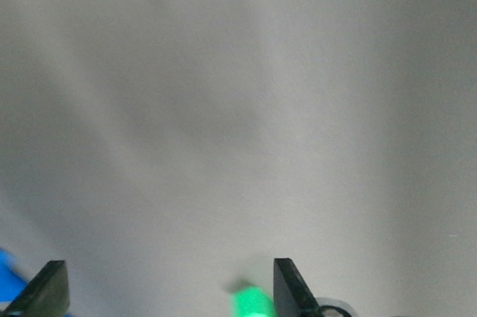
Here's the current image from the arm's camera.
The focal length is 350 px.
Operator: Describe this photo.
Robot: A plain grey surface with soft shadows and lighter streaks fills most of the view. Along the bottom edge are two dark gripper fingers, with a bright green object beside the right one and a bit of something blue by the left one. The green and blue things are blurry and cut off by the edges of the photo.
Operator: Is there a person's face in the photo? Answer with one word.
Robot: No
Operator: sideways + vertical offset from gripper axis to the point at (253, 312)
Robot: right 76mm / down 138mm
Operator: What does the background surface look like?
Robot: Plain, smooth and grey
